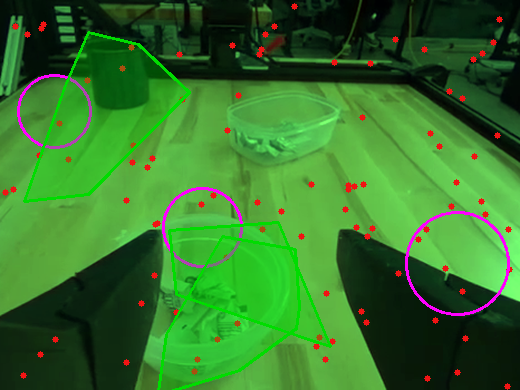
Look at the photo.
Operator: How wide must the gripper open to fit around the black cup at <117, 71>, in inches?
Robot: 3.1
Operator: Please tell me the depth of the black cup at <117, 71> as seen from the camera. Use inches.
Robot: 20.8
